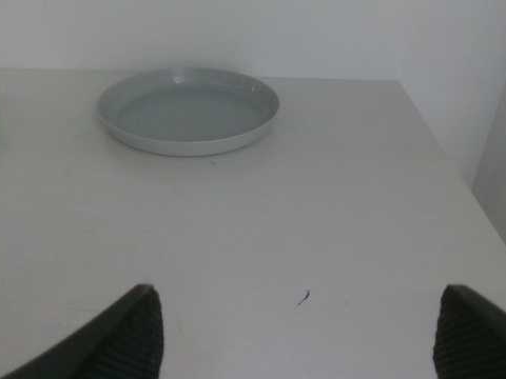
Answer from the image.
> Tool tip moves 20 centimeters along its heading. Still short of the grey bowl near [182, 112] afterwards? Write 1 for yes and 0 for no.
1
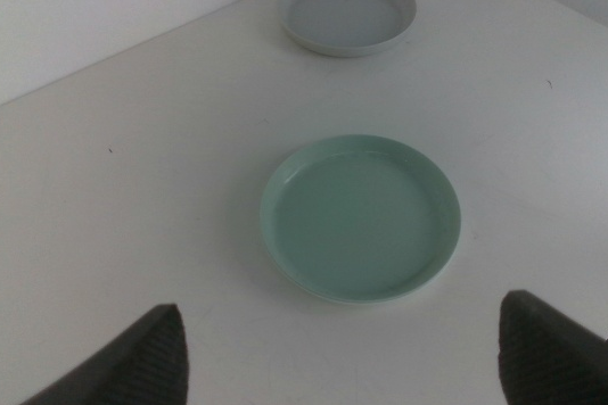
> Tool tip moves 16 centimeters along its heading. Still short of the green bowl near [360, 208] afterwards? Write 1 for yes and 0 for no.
1
